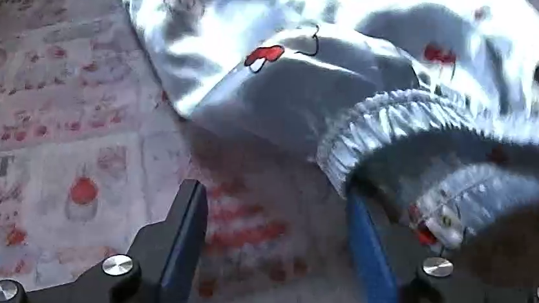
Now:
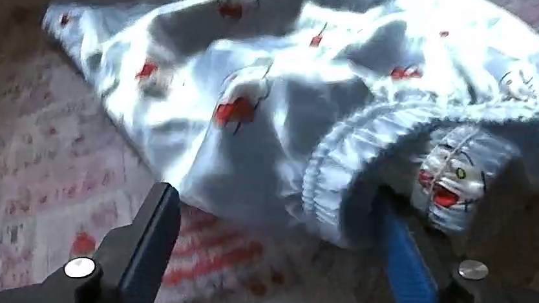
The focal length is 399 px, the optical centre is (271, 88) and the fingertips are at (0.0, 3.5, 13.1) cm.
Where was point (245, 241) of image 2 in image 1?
[268, 217]
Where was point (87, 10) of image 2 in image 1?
out of view
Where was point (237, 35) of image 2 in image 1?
out of view
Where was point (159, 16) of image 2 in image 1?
out of view
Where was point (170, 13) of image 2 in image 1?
out of view
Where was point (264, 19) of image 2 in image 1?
out of view
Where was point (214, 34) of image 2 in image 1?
out of view
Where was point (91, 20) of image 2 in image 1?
out of view
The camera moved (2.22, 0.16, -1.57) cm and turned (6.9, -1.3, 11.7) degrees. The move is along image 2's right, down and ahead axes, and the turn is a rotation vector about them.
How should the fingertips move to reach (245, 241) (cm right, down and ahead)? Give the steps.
Match in image 1: (268, 217)
Lens distortion: small
With the camera's turn undone = (268, 217) rotated by (-6.9, 1.3, -11.7) degrees = (310, 269)
Parallax in x = 310 - 245 = 65 px
Pixels from centre = 310 - 271 = 39 px
Depth = (focal length · move right - pixels from centre · move ahead) / parallax = (399 · 2.22 - 39 · (-1.57)) / 65 = (885.78 - (-61.23)) / 65 = 947.01 / 65 = 14.6 cm
Right of the camera ≈ -1.0 cm
Down from the camera ≈ 5.9 cm
Offset = (right, down, depth) - fingertips = (-1.0, 5.9, 14.6) - (0.0, 3.5, 13.1) = (-1.0, 2.4, 1.5) cm
Between the fingers? no
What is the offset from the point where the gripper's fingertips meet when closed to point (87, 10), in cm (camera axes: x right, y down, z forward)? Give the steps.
Match in image 1: out of view, so can't triangulate
Estimated depth ≈ 30.1 cm
Right of the camera ≈ -15.3 cm
Down from the camera ≈ -6.5 cm
Offset = (right, down, depth) - fingertips = (-15.3, -6.5, 30.1) - (0.0, 3.5, 13.1) = (-15.3, -10.0, 17.0) cm
Between the fingers? no
